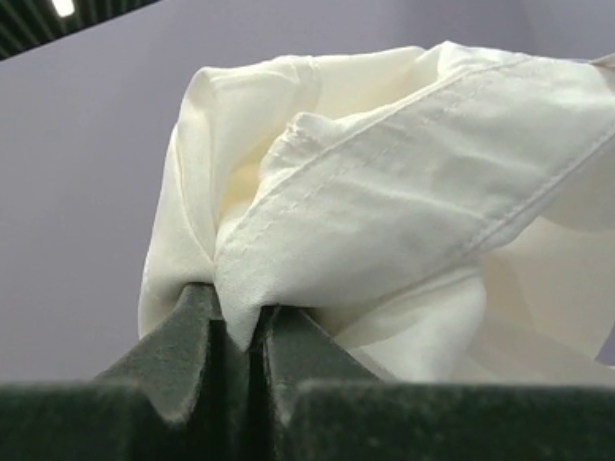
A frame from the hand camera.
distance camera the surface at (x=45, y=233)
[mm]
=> Roughly 708 mm from the viewpoint.
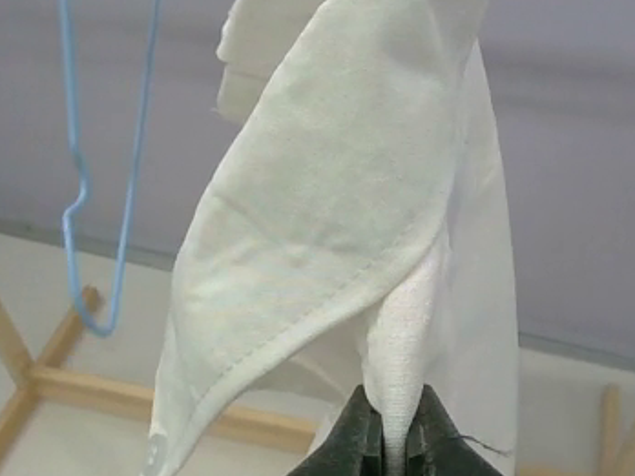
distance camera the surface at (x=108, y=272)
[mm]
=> Roughly 914 mm from the viewpoint.
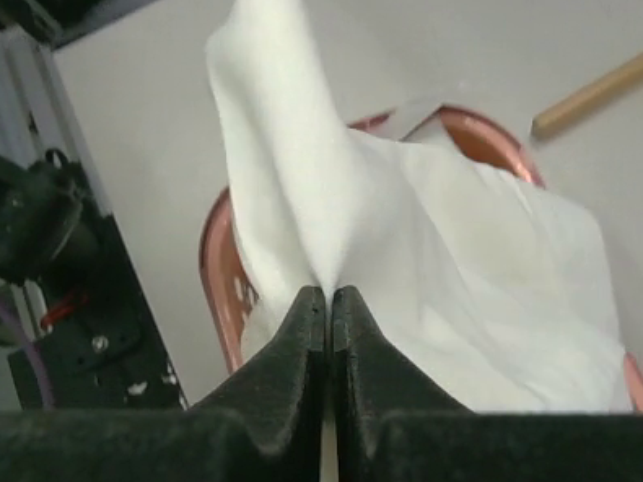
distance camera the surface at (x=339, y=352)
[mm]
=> Roughly 102 mm from the viewpoint.
